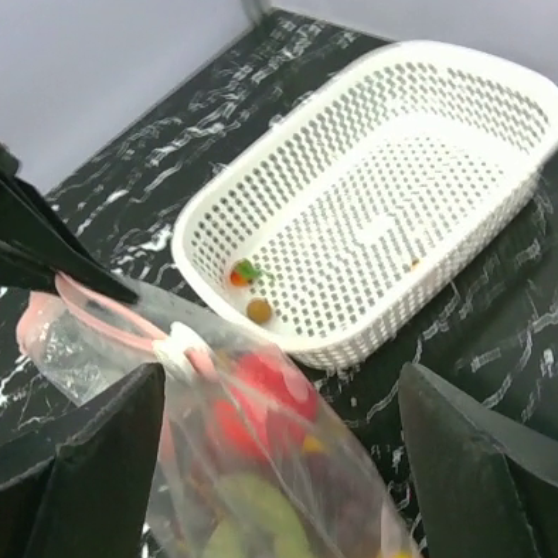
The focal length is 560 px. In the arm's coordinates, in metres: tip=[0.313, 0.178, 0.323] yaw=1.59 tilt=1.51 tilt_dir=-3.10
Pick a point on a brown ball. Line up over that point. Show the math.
Brown ball: pixel (258, 308)
Going straight down, the gripper lands at: (395, 556)
Error right in the image ≈ -0.111 m
Error up in the image ≈ 0.242 m
Image right, in the arm's axes = (cos(yaw), sin(yaw)) = (cos(1.59), sin(1.59)) = (-0.019, 1.000)
Image up, in the arm's axes = (-sin(yaw), cos(yaw)) = (-1.000, -0.019)
Move = error right × image right + error up × image up = -0.111 × (-0.019, 1.000) + 0.242 × (-1.000, -0.019) = (-0.240, -0.116) m
Goal = tip + move = (0.313, 0.178) + (-0.240, -0.116) = (0.073, 0.062) m
Length of the move = √((-0.240)² + (-0.116)²) = 0.267 m
Lined up before the move (within 0.02 m)? 0.267 ≥ 0.02, so no
